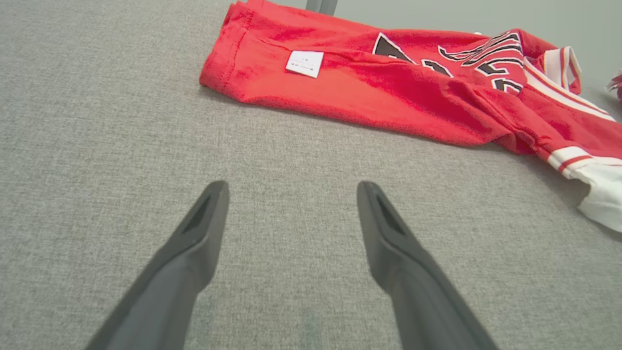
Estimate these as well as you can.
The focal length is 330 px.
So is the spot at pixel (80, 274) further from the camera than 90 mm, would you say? yes
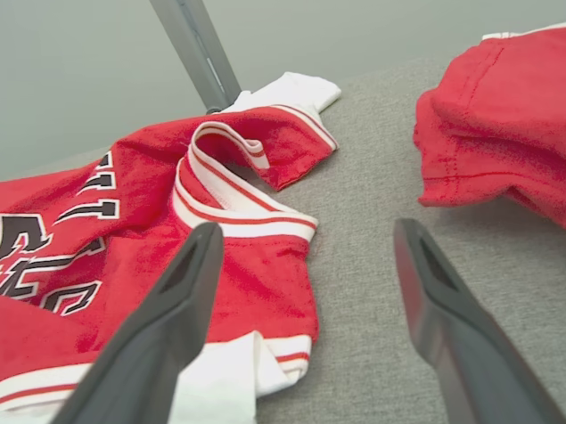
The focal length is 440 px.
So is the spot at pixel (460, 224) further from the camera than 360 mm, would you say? no
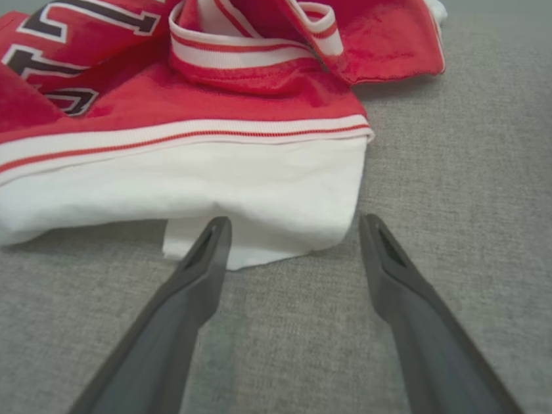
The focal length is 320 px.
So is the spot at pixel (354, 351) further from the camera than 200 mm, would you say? no
